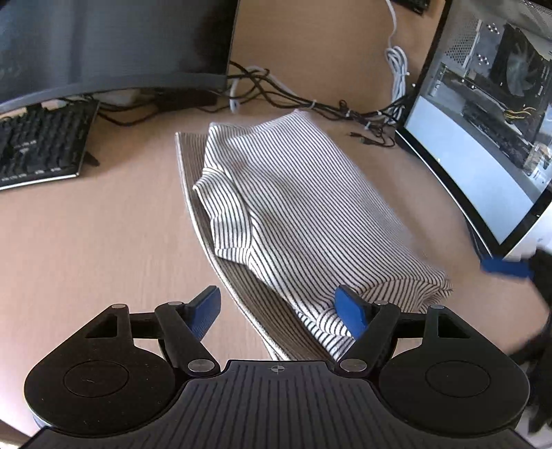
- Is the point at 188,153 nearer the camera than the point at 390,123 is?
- yes
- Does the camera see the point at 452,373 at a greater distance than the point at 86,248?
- no
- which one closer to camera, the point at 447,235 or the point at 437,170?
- the point at 447,235
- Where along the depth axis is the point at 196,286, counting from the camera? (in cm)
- ~19.2 centimetres
